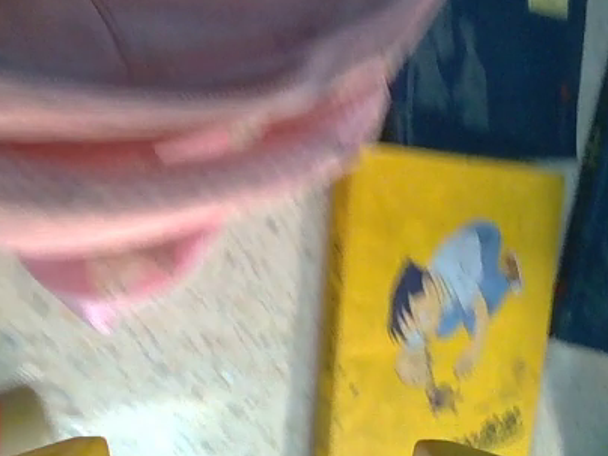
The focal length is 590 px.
[request] Does the spot at (30, 146) lie beyond 7 cm of the camera?
[reply] Yes
[request] How far away from the viewer does the spot at (253, 408) sit, in cm?
[reply] 23.7 cm
[request] Depth comparison between the spot at (444, 164) and the spot at (106, 392): which is farther?
[reply] The spot at (444, 164)
[request] Depth estimate for the spot at (72, 107), please. I need it in cm.
[reply] 12.8 cm
[request] Can you tell how far the spot at (18, 235) is from the camera, in cm?
[reply] 13.5 cm
[request] From where this photo was taken, how far away is the spot at (5, 237), in cm?
[reply] 13.5 cm
[request] What distance is there between the spot at (5, 237) and the spot at (253, 408), in cm?
[reply] 13.5 cm
